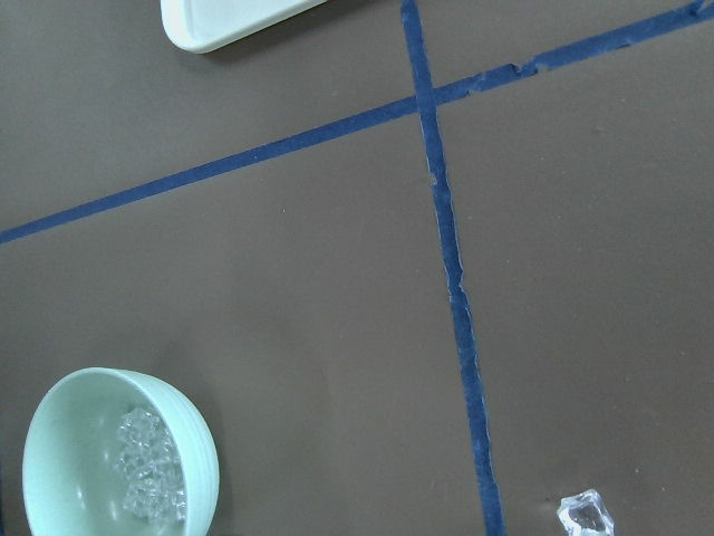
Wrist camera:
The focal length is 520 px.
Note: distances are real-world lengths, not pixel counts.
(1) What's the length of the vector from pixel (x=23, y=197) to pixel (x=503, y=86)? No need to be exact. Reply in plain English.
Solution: About 389 millimeters.
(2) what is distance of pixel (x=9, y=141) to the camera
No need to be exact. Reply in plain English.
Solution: Around 440 millimeters.
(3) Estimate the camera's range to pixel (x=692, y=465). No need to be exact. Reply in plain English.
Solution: I'd say 227 millimeters.
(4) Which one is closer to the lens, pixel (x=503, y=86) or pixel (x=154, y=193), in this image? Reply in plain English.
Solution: Pixel (x=503, y=86) is nearer.
